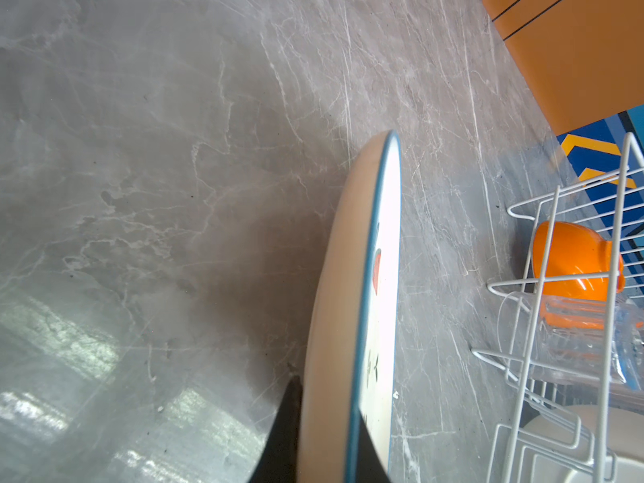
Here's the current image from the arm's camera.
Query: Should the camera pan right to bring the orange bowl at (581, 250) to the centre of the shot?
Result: yes
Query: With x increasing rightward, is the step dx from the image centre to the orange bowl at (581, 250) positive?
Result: yes
